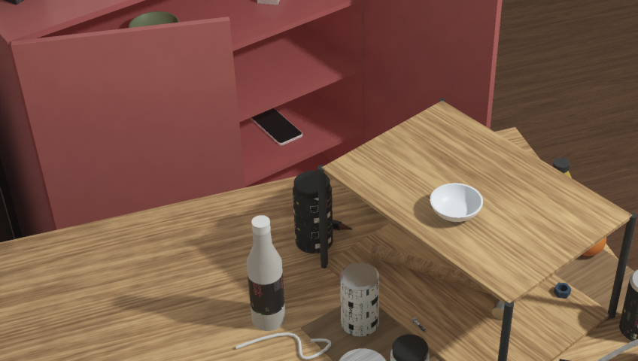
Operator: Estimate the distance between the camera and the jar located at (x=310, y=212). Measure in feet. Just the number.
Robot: 6.4
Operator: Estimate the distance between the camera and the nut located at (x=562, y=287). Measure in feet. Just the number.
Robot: 6.3
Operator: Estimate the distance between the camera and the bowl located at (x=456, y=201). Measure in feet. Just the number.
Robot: 5.8
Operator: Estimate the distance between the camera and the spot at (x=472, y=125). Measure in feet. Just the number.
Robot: 6.3
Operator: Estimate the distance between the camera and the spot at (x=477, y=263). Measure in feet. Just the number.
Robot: 5.4
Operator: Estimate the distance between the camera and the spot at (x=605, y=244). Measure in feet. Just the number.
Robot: 6.5
